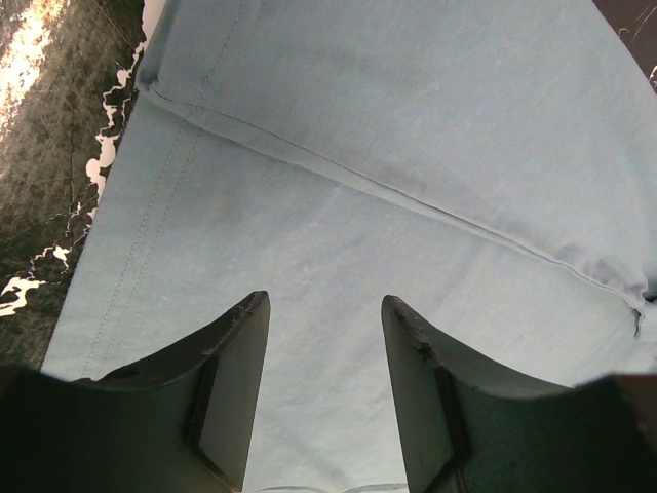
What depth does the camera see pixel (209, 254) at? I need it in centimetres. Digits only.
17.6
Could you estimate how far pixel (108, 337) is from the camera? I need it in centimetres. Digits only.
17.7
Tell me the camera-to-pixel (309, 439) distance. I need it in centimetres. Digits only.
28.0
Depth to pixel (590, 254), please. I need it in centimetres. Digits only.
29.2
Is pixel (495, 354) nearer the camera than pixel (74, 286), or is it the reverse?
pixel (74, 286)
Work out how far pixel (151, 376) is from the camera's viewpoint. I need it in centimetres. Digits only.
7.1
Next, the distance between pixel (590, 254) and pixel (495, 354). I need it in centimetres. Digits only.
10.4
